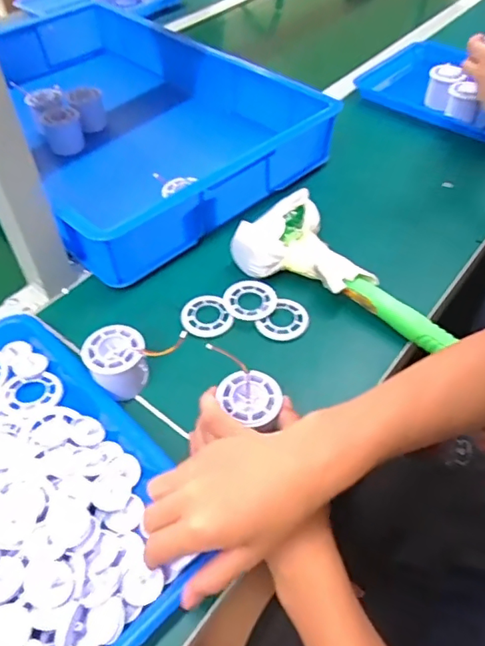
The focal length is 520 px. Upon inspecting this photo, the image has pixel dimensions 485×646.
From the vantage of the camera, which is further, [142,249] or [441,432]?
[142,249]

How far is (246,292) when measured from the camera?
23.40 inches

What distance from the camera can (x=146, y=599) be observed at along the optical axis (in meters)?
0.394

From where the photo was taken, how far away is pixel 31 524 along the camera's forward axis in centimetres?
41.3

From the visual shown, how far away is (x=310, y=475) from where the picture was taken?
35.8 centimetres

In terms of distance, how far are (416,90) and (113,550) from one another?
86.6 cm

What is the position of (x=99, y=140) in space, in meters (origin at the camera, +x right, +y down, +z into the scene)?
(-0.238, -0.304, 0.855)

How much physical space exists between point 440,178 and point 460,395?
46.6 centimetres

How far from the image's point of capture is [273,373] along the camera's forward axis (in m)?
0.565

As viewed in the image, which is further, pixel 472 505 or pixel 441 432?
pixel 472 505

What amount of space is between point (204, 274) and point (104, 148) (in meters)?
0.348

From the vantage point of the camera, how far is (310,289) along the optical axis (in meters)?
0.602

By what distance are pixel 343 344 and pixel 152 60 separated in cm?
74.5

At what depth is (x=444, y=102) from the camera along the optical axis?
0.857 meters

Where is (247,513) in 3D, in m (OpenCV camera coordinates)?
(0.003, 0.124, 0.344)

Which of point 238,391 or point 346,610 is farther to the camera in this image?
point 238,391

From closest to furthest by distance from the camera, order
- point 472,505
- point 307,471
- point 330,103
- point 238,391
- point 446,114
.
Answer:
1. point 307,471
2. point 238,391
3. point 472,505
4. point 330,103
5. point 446,114

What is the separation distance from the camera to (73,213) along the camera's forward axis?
548 mm

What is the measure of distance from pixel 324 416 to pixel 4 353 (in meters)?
0.344

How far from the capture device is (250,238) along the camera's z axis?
0.592 m

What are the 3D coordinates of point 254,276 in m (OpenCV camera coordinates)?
(0.014, -0.055, 0.614)

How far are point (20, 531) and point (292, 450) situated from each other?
22.2 centimetres

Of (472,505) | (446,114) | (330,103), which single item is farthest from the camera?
(446,114)
